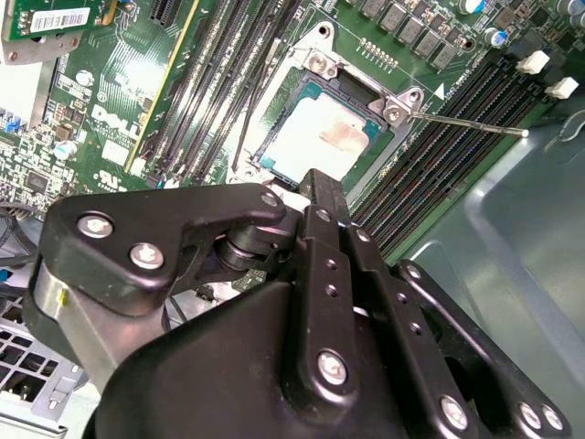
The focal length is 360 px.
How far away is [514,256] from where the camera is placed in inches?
6.58

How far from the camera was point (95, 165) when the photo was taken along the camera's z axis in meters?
0.215

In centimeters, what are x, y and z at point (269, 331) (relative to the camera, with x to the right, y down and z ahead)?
(-0.4, 2.3, 7.2)

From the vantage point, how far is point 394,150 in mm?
202

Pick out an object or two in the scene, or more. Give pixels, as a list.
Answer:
- thin wire lever (467,123)

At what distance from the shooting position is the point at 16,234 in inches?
9.38

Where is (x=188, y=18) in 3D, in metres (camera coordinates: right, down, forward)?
(-0.040, -0.078, 0.141)

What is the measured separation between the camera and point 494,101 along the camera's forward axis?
0.607 ft

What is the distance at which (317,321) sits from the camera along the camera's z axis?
7.0 cm

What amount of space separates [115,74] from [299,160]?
10.6 cm

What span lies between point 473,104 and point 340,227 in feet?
0.378

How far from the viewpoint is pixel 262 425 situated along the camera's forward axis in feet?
0.178

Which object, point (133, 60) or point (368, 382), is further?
point (133, 60)

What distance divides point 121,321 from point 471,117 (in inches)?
7.40

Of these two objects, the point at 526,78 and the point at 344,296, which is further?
the point at 526,78

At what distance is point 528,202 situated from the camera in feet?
0.575

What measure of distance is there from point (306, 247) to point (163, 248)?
0.124 feet

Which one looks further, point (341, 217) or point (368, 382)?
point (341, 217)
